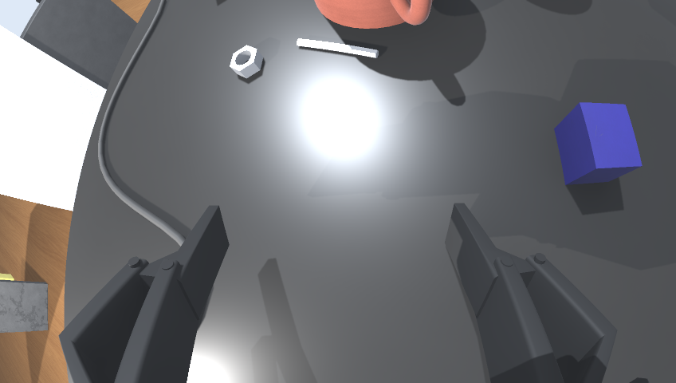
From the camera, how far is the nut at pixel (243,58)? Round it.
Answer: 19 cm.
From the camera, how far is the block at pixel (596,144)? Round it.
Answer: 10 cm.
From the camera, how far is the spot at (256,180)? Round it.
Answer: 17 cm.
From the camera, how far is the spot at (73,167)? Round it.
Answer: 94 cm.
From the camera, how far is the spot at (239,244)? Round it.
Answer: 16 cm.
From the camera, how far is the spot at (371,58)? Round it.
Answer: 17 cm.
